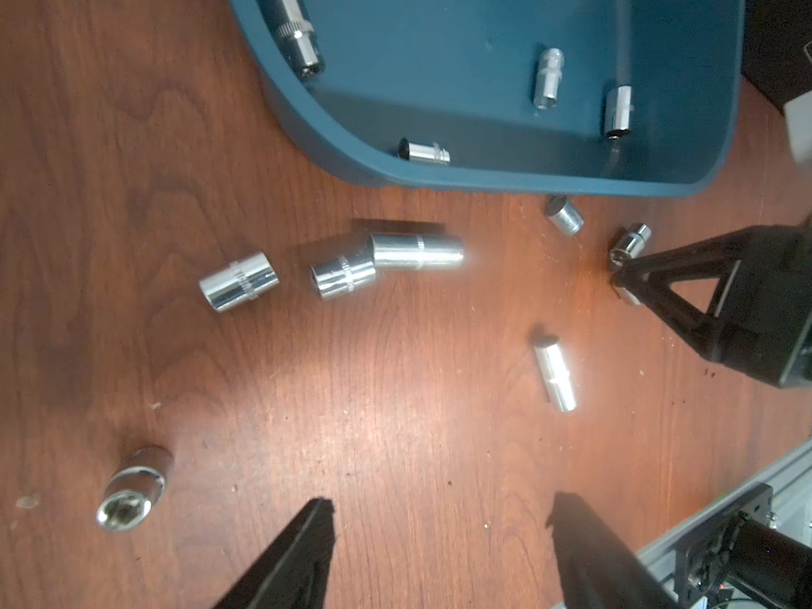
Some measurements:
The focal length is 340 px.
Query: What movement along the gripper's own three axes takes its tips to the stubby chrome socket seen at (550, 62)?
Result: right 5.7 centimetres, up 11.7 centimetres, forward 16.6 centimetres
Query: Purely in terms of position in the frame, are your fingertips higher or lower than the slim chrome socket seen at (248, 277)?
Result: lower
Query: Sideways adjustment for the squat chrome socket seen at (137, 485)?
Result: left 10.5 centimetres
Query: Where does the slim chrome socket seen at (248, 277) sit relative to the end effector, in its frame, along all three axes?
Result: left 7.7 centimetres, up 3.9 centimetres, forward 6.0 centimetres
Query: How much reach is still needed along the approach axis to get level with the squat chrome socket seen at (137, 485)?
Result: about 1.5 centimetres
